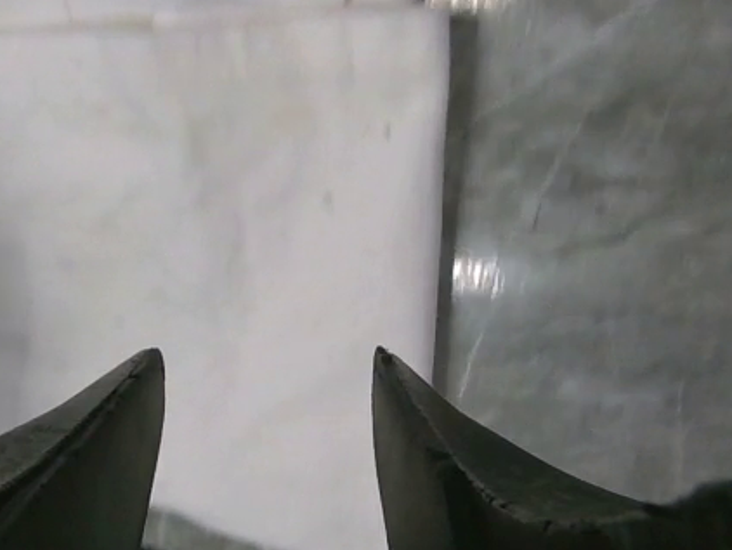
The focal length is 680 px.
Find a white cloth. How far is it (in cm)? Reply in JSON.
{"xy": [212, 191], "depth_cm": 26.5}
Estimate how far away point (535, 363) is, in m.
0.24
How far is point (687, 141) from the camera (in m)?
0.20
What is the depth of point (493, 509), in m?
0.07
